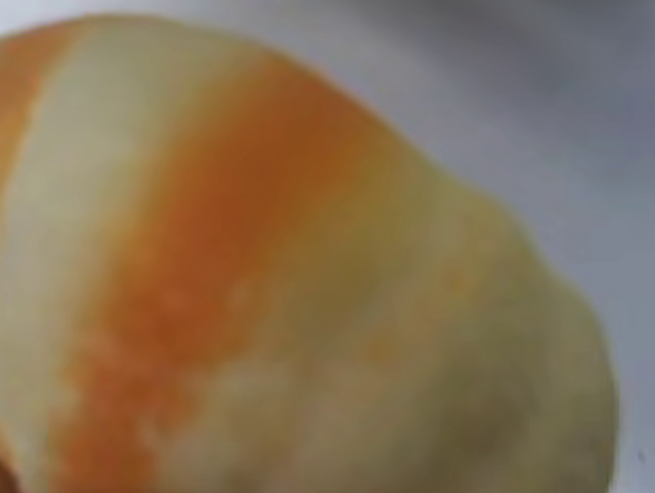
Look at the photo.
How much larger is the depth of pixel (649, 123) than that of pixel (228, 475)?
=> About 4.4 inches further away.
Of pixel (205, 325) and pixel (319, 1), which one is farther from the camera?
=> Pixel (319, 1) is further.
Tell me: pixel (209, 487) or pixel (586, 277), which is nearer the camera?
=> Pixel (209, 487), it seems.
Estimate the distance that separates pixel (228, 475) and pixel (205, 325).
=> Around 0.5 inches, point to point.
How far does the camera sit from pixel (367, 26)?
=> The camera is 7.4 inches from pixel (367, 26).
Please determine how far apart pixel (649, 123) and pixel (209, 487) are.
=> Roughly 5.4 inches.
